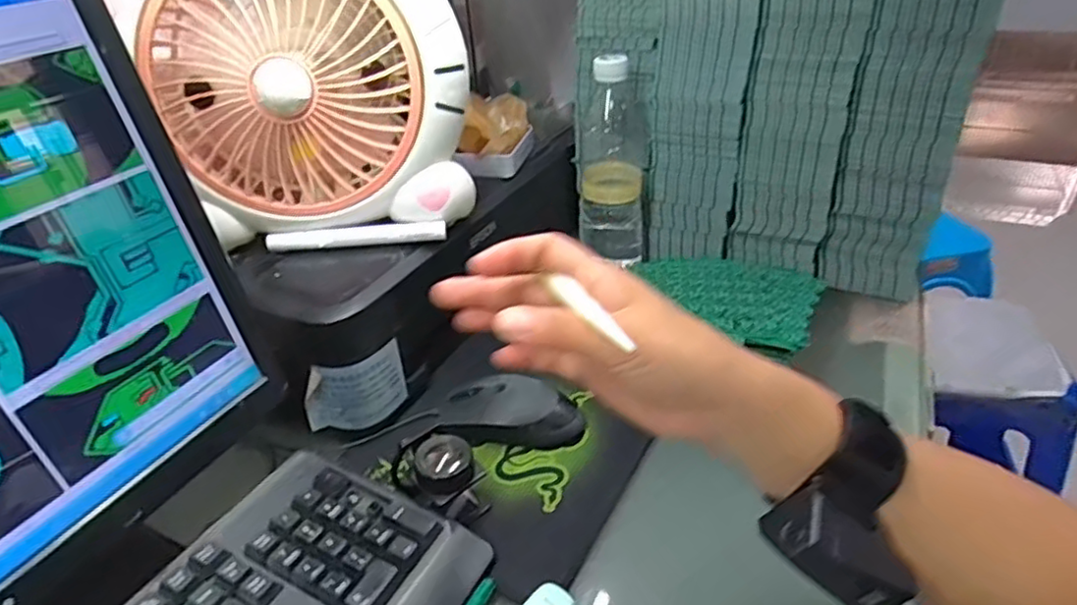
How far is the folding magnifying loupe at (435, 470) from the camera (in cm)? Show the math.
Opposite edges: (391, 475), (483, 475)
True size ~ 6.3 cm
Size in pixels = 483 - 391 = 92 px
Focal length ~ 660 px
Depth = focal length * true size / size in pixels = 660 * 6.3 / 92 = 45.2 cm
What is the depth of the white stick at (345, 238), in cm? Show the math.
Opposite edges: (265, 242), (446, 230)
True size ~ 14.8 cm
Size in pixels = sqrt((446 - 265)**2 + (242 - 230)**2) = 181 px
Depth = focal length * true size / size in pixels = 660 * 14.8 / 181 = 54.0 cm
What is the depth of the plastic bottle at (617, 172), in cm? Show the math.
Opposite edges: (617, 52), (608, 259)
True size ~ 21.4 cm
Size in pixels = sqrt((617 - 608)**2 + (259 - 52)**2) = 207 px
Depth = focal length * true size / size in pixels = 660 * 21.4 / 207 = 68.2 cm
